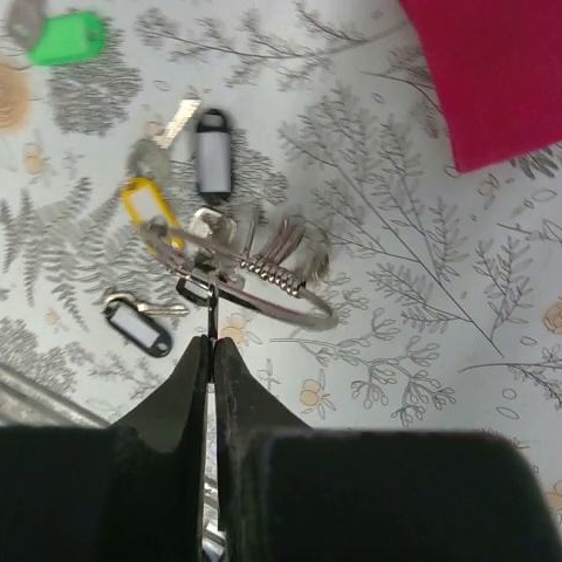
Operator: If the camera rolled a half turn around its lens axis, which side of the image would the yellow tag seen at (145, 204) be on, left or right?
Robot: Right.
Operator: In normalised coordinates running from -1 at the left edge to +1 at the right edge, is the red cloth seen at (507, 59)'s horizontal coordinate negative or positive?
Robot: Positive.
